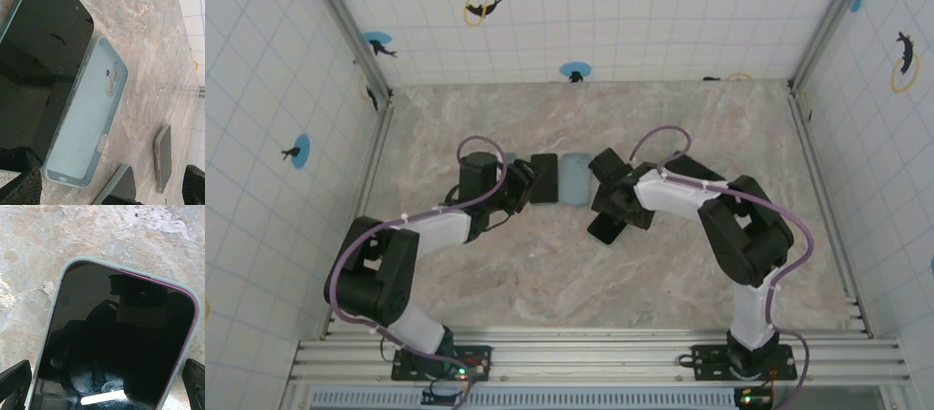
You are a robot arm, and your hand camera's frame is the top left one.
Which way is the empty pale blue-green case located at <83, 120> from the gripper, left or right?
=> left
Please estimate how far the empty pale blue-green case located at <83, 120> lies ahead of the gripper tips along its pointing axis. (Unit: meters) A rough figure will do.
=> 0.11
